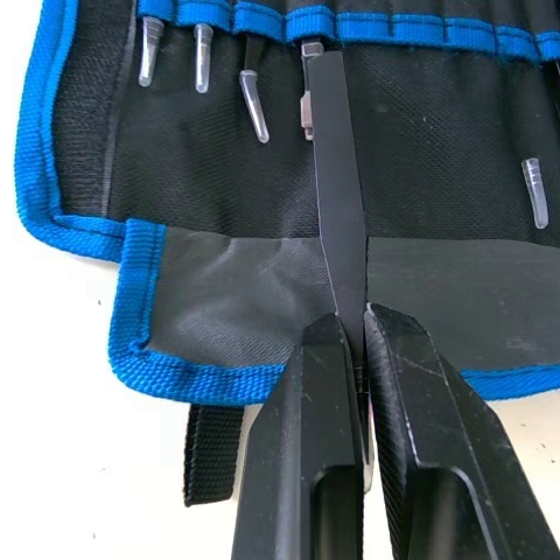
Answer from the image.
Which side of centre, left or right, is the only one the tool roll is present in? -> left
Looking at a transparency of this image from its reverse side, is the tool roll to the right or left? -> right
